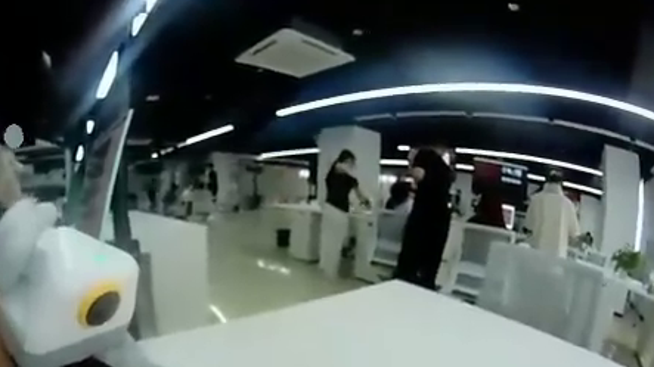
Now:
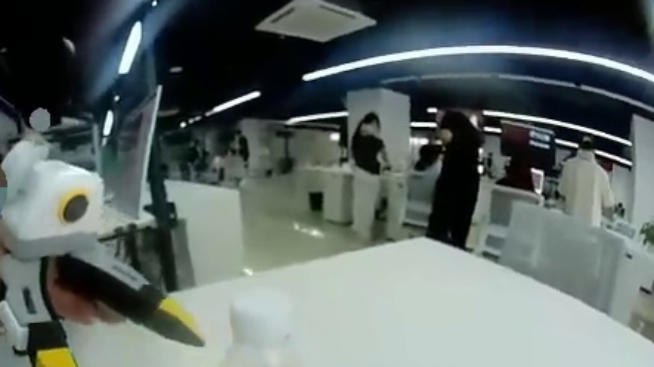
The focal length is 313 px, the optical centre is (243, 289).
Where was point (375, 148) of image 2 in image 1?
[348, 185]
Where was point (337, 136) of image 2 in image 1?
[306, 173]
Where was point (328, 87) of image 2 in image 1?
[301, 123]
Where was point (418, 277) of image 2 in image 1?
[397, 326]
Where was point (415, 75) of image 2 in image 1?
[390, 113]
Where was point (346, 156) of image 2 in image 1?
[314, 194]
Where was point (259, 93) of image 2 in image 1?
[232, 127]
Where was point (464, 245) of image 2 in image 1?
[433, 283]
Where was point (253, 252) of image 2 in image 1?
[217, 289]
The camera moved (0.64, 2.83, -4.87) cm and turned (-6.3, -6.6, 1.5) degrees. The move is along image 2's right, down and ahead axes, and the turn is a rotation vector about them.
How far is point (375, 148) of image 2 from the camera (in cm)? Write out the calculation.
Same point in image 1: (348, 185)
Lens distortion: too large to triangulate
Depth by eye ≈ 296.0 cm
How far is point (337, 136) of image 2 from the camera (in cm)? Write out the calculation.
Same point in image 1: (306, 173)
Lens distortion: too large to triangulate
Depth by eye ≈ 466.9 cm
